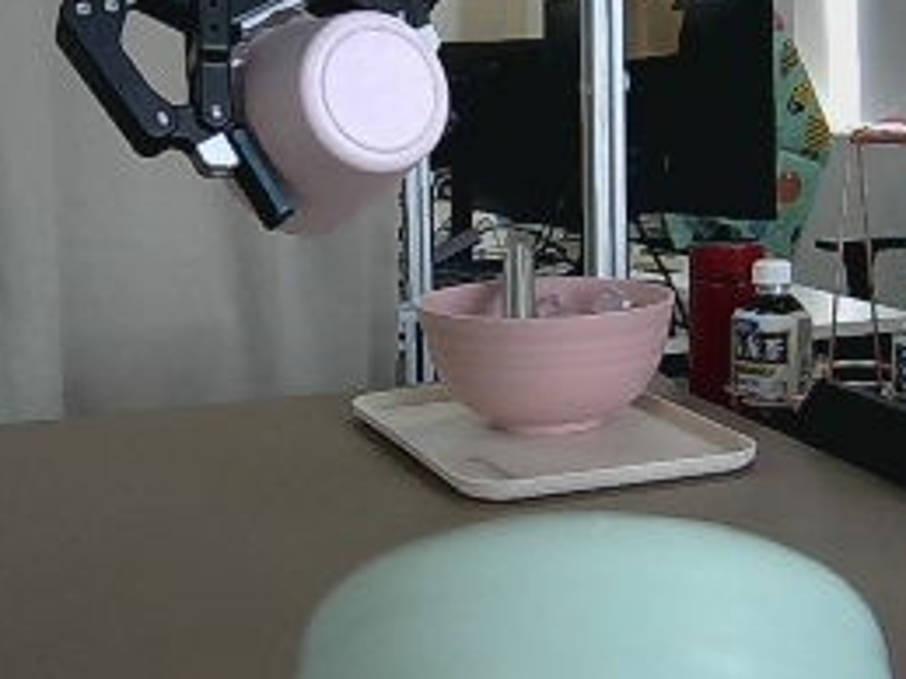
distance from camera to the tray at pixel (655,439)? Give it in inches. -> About 45.6 inches.
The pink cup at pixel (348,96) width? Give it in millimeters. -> About 68 millimeters.
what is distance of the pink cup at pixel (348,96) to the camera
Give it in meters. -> About 0.556 meters.
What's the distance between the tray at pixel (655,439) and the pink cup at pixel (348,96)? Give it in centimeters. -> About 65.4 centimeters.
